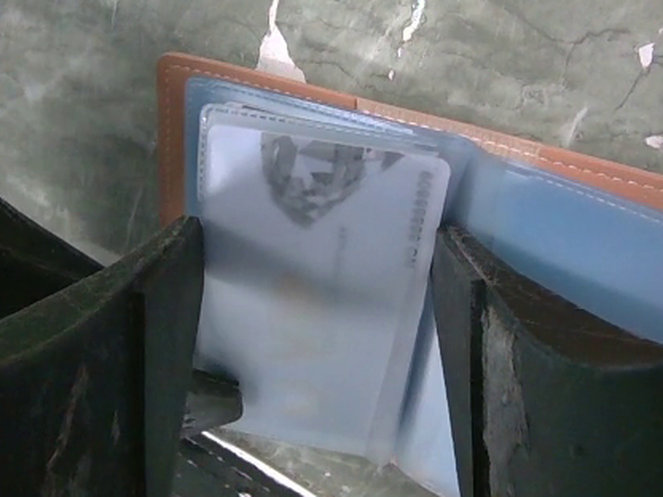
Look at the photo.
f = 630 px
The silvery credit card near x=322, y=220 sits 0.3 inches from the gripper's fingertips.
